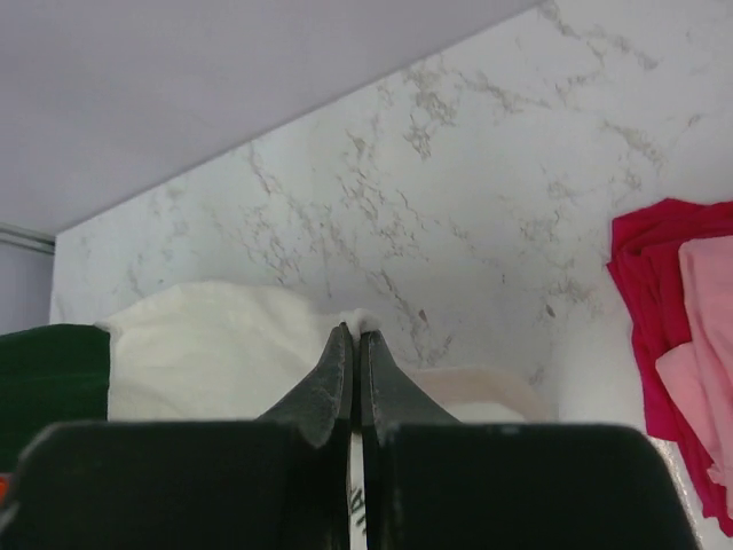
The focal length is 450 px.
The 3D distance between pixel (139, 114) and pixel (558, 279) comes to 55.4 cm.
Going straight from pixel (151, 72) to pixel (582, 382) covers 57.3 cm.
Along the camera's viewing axis, pixel (682, 380) is 32.5 cm out.
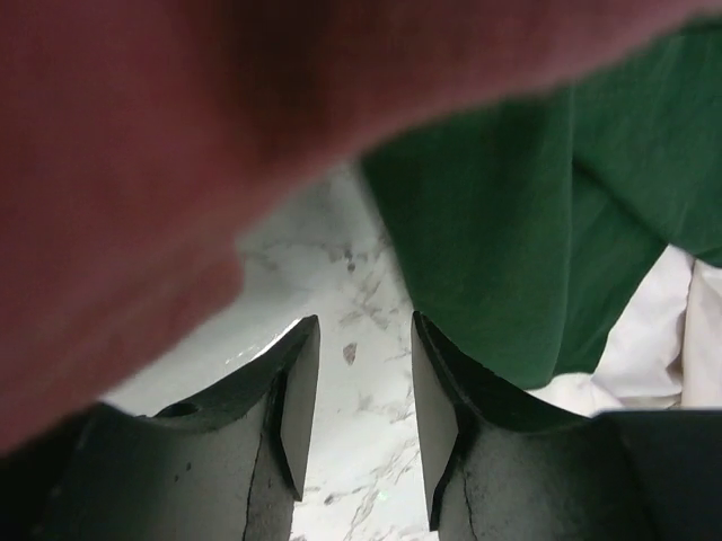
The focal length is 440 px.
The 3D distance between pixel (337, 290) and pixel (565, 238) comes to 10.8 cm.
Going straight from pixel (396, 416) to pixel (221, 347) covers 10.2 cm.
Along the camera's viewing axis, pixel (698, 317) is 34.6 cm out.
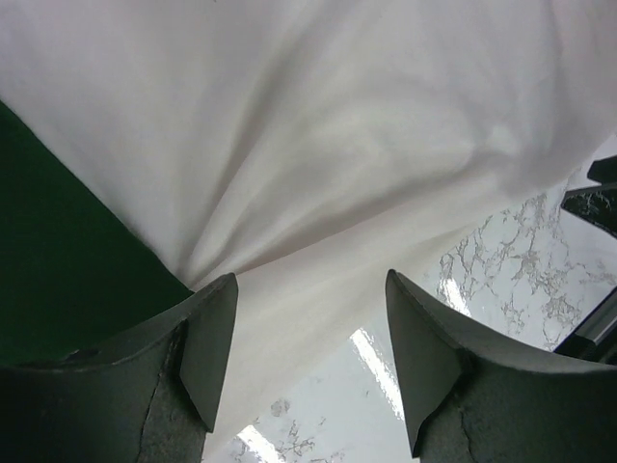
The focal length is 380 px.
The 3D distance between pixel (381, 425) and pixel (256, 347) comes to 13.2 cm.
Going straight from pixel (318, 431) to pixel (164, 222) covers 18.1 cm.
Along the camera's viewing axis, pixel (43, 340) is 17.1 cm out.
